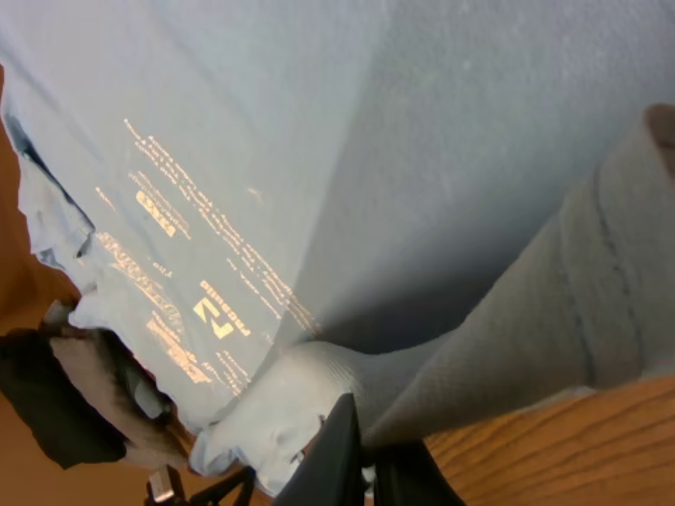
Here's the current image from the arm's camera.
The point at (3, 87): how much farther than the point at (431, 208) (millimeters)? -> about 220 mm
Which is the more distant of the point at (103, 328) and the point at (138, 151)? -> the point at (103, 328)
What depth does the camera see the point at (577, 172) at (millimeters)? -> about 140 mm
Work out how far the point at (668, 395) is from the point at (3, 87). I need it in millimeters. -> about 517 mm
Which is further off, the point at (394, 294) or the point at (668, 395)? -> the point at (394, 294)
